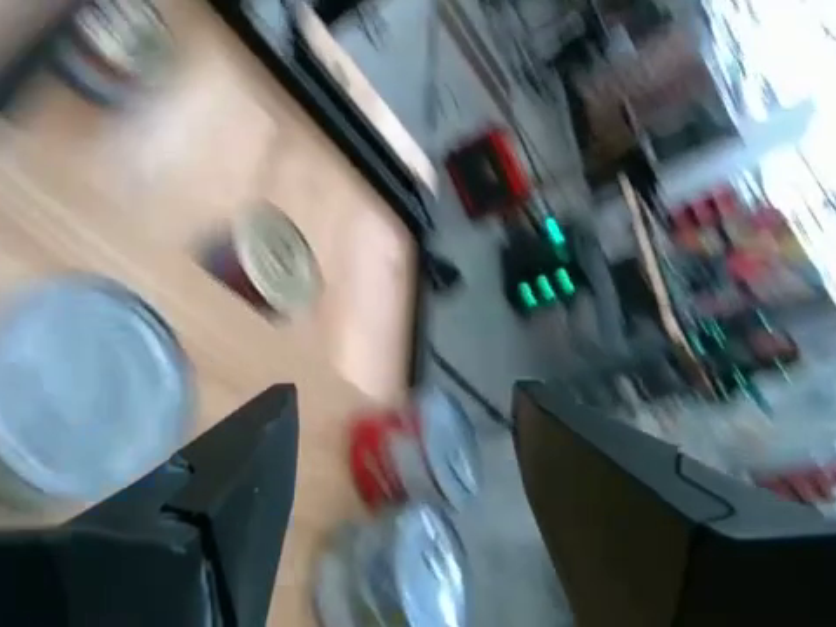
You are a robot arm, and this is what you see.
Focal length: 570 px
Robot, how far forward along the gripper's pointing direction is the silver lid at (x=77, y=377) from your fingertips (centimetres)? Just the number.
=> 8.6
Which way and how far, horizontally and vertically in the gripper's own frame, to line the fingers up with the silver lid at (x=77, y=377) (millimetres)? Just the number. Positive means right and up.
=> -109, -36
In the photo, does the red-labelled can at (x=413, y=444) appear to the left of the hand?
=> Nope
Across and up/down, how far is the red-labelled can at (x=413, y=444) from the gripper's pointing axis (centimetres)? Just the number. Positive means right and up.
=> 3.1, -16.2
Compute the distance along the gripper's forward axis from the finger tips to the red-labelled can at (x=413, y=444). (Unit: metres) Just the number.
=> 0.234
